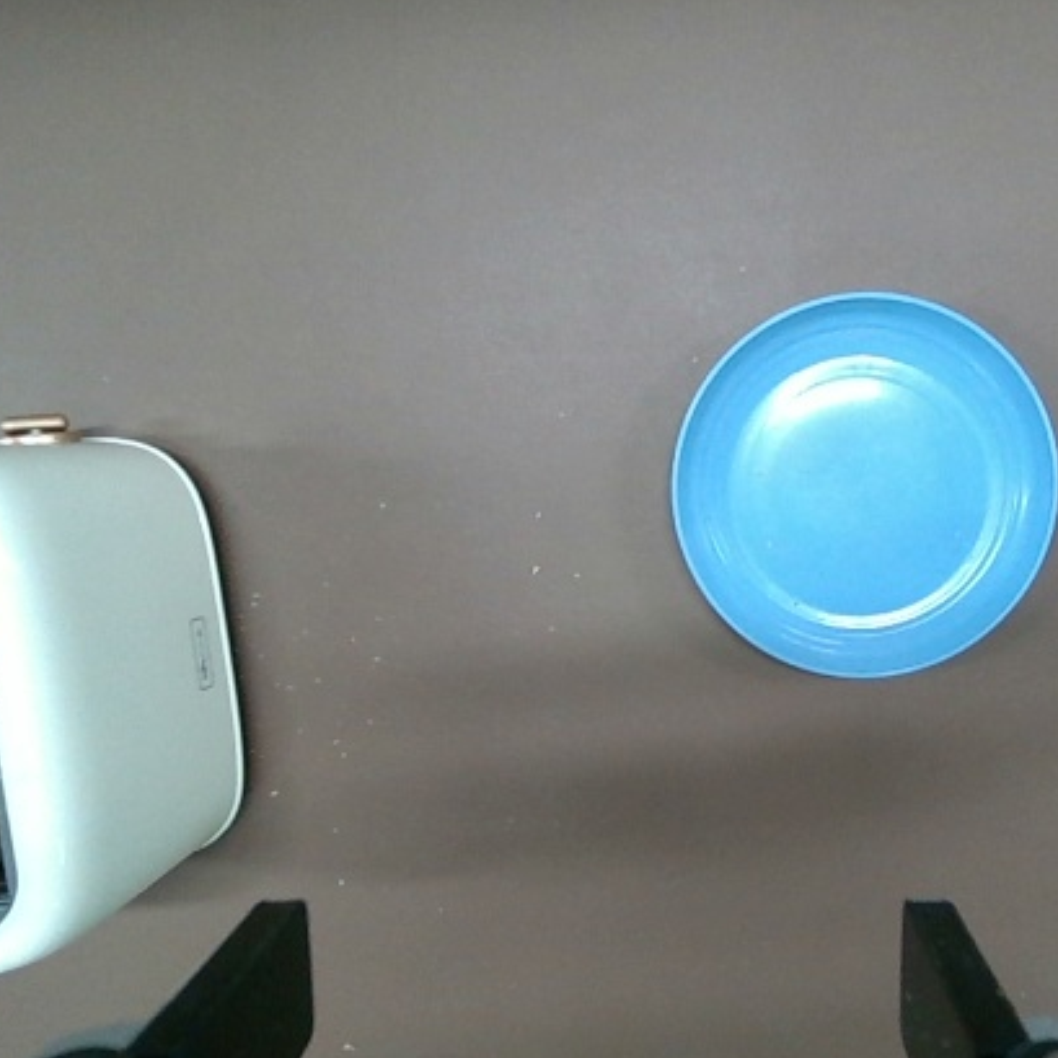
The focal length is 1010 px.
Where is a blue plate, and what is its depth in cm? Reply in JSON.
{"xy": [867, 472], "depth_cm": 53.4}
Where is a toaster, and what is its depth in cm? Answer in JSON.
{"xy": [29, 588], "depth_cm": 40.1}
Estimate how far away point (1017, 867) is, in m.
0.560
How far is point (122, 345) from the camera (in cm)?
54.7
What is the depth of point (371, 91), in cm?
53.0
